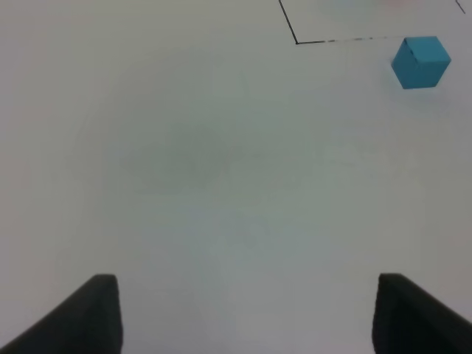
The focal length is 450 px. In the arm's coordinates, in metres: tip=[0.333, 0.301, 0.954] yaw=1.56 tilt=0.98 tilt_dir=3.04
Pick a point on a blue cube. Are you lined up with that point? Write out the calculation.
Blue cube: at (422, 60)
Going straight down, the gripper lands: below the picture
Error right in the picture ≈ 0.200 m
Error up in the picture ≈ 0.292 m
Picture right, in the arm's axes = (cos(yaw), sin(yaw)) = (cos(1.56), sin(1.56)) = (0.011, 1.000)
Picture up, in the arm's axes = (-sin(yaw), cos(yaw)) = (-1.000, 0.011)
Move = error right * picture right + error up * picture up = 0.200 * (0.011, 1.000) + 0.292 * (-1.000, 0.011) = (-0.290, 0.203) m
New position = tip + move = (0.333, 0.301) + (-0.290, 0.203) = (0.043, 0.504) m
Distance to move = sqrt((-0.290)^2 + 0.203^2) = 0.354 m
Lined up (within 0.02 m)? 0.354 >= 0.02, so no
